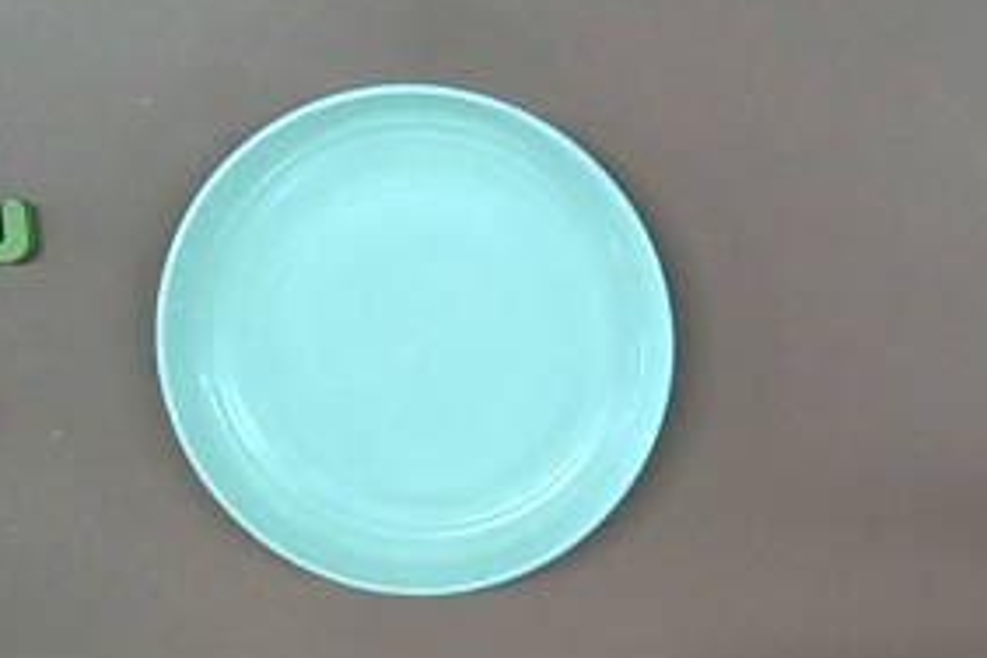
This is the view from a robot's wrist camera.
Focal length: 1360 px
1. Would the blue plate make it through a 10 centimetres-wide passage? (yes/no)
No.
